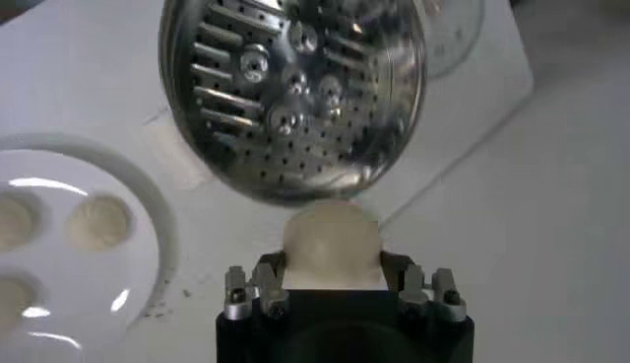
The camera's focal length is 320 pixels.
- Hey, which is nearer the camera, the point at (79, 232) or the steamer near (295, 95)?
- The steamer near (295, 95).
- is the camera less than 100 cm away from the point at (430, 262)
(yes/no)
- Yes.
- what is distance of the point at (238, 172) to the camera
I need it in centimetres.
- About 38.7 cm.
- Length of the straight line joining the point at (430, 262) and the steamer near (295, 95)? I need it in centimetres.
- About 37.1 cm.
- Is it more than 70 cm from the camera to the point at (166, 33)? (yes/no)
- No.
